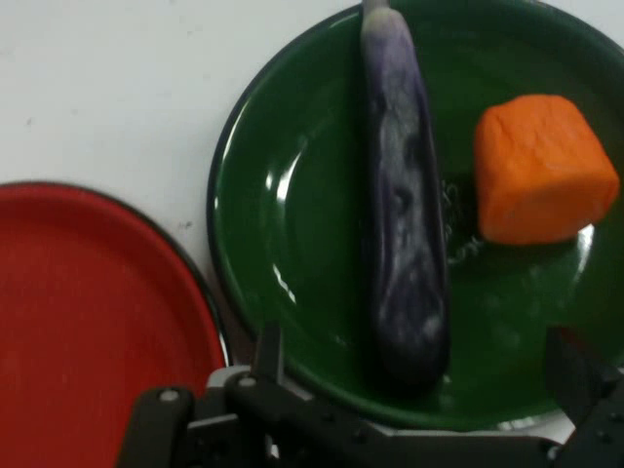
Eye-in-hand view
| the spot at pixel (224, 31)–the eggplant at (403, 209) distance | 17.6 cm. |
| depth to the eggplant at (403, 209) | 26.2 cm. |
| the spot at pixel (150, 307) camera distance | 29.8 cm. |
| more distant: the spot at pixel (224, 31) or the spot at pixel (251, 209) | The spot at pixel (224, 31). |
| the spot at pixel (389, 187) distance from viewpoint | 26.6 cm. |
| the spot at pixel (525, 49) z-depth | 30.8 cm. |
